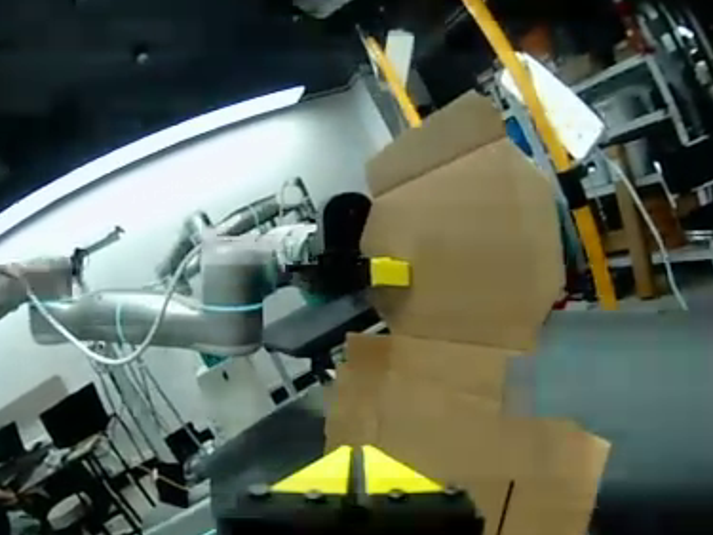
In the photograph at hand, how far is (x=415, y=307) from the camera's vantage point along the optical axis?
361mm

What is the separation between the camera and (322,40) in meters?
3.463

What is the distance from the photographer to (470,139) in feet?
0.893

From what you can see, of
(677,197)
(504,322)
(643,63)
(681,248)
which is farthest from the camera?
(681,248)

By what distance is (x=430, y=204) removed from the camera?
1.076 ft

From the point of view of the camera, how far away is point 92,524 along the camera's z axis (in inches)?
63.52

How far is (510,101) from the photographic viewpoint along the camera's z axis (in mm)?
2726

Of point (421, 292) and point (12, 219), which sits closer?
point (421, 292)

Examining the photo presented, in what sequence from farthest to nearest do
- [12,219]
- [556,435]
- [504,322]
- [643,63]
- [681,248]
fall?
[12,219] > [681,248] > [643,63] > [504,322] > [556,435]

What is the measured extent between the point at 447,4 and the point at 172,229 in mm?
3182

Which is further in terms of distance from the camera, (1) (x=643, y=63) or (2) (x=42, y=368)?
(2) (x=42, y=368)

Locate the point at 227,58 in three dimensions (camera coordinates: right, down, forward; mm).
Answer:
(-1153, -1917, 3126)

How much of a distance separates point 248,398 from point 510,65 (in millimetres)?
2769

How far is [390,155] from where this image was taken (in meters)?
0.376

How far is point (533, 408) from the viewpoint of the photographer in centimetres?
44.6

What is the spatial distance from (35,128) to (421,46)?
364.6 centimetres

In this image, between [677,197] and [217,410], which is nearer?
[677,197]

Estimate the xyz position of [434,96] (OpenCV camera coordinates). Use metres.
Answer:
(0.807, -1.785, 3.822)

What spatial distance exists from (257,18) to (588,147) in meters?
3.110

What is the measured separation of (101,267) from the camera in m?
2.765

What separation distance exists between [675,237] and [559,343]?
2244mm

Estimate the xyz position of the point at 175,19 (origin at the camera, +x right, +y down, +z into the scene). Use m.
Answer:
(-1.347, -1.907, 2.373)

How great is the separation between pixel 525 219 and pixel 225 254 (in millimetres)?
451
